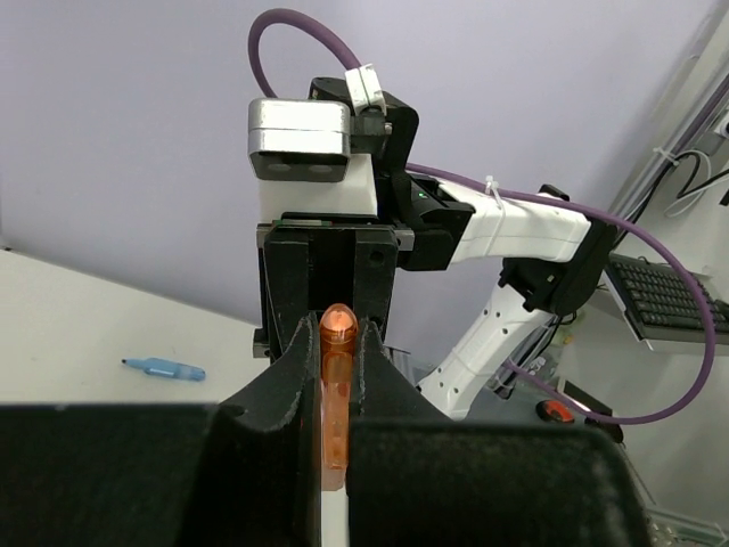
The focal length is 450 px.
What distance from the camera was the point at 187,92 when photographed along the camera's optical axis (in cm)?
68.6

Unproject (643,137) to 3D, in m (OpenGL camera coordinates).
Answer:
(0.457, 0.227, -0.720)

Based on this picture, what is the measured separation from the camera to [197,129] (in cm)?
71.3

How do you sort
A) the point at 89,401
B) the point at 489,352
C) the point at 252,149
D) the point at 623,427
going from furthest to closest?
the point at 623,427 → the point at 89,401 → the point at 489,352 → the point at 252,149

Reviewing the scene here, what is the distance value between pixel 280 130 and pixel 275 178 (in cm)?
2.9

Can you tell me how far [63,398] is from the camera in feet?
1.875

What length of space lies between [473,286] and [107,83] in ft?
2.324

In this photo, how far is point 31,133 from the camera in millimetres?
714

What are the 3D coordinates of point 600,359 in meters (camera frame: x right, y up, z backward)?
(0.549, -0.191, -1.020)

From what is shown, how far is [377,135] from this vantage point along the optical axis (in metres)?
0.189

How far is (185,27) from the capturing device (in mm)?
642

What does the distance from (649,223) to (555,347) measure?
31.3 cm

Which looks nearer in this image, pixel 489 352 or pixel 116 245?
pixel 489 352

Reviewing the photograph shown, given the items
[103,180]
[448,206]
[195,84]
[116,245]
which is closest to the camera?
[448,206]

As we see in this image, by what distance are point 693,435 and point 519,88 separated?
877 mm

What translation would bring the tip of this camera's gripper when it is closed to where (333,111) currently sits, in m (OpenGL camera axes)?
(-0.006, 0.085, -0.033)

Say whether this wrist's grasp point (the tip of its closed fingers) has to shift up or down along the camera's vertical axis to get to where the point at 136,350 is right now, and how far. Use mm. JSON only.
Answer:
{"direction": "down", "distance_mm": 96}

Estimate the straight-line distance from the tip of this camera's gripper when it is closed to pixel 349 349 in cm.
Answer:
3.5

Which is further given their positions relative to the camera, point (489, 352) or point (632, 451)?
point (632, 451)

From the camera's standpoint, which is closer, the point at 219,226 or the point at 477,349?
the point at 477,349

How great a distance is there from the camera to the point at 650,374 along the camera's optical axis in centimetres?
103.5

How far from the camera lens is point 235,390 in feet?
2.268

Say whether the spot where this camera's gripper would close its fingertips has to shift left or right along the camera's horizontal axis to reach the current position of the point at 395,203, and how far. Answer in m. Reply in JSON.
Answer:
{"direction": "right", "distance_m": 0.029}

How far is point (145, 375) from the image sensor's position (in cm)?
65.0

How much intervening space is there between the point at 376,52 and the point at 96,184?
0.516 meters

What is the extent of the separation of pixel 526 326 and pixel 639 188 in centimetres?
39.3

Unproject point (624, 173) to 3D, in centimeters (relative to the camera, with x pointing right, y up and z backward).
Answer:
(44.7, 17.5, -75.3)
